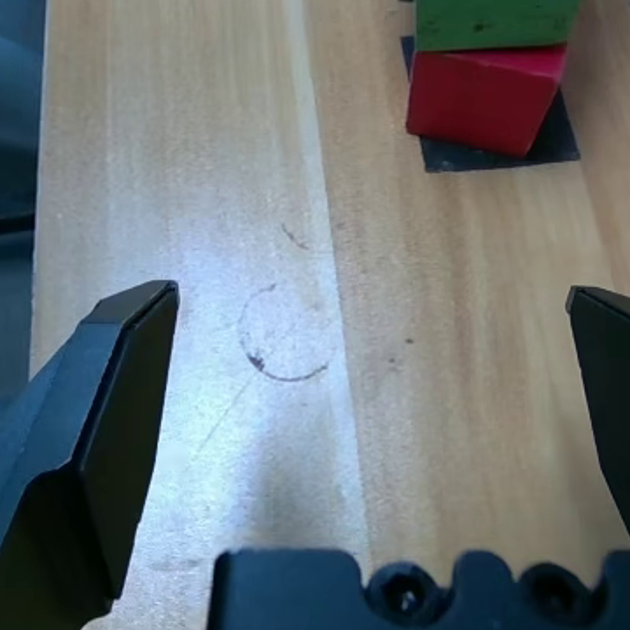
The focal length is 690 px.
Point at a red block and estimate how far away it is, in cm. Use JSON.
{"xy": [478, 98], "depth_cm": 20.4}
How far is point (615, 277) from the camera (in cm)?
20.4
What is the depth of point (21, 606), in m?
0.072
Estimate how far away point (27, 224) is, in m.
1.024
